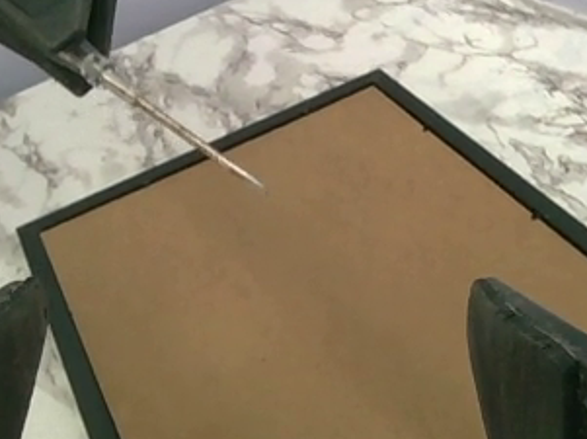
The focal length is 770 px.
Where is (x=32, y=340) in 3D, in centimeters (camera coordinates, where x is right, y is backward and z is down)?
(-4.9, -14.2, 2.2)

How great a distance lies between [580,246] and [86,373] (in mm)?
325

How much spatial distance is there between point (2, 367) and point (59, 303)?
0.425 m

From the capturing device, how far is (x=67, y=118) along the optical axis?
73.1 cm

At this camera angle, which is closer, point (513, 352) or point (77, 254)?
point (513, 352)

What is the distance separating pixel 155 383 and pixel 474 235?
0.758 feet

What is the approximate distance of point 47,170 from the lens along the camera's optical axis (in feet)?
2.205

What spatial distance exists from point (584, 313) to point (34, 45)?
0.355m

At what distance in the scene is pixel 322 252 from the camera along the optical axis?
20.85 inches

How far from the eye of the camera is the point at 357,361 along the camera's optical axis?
458 mm

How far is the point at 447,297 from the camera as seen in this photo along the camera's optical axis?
48.3cm

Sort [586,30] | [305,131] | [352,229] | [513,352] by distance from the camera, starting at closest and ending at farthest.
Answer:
[513,352] < [352,229] < [305,131] < [586,30]

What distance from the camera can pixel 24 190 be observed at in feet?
2.150

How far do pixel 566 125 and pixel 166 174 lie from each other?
322mm

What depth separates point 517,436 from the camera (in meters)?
0.122

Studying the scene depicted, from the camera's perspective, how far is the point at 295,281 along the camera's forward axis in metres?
0.514

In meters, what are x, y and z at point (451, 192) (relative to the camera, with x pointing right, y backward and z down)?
(0.114, -0.553, -0.020)

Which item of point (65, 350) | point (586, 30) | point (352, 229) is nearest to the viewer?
point (65, 350)

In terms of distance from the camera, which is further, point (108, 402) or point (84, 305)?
point (84, 305)

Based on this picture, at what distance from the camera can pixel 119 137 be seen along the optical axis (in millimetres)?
691

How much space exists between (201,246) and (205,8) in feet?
1.457

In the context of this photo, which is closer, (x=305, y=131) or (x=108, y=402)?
(x=108, y=402)

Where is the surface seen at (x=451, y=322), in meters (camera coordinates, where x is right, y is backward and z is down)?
(0.096, -0.468, 0.062)
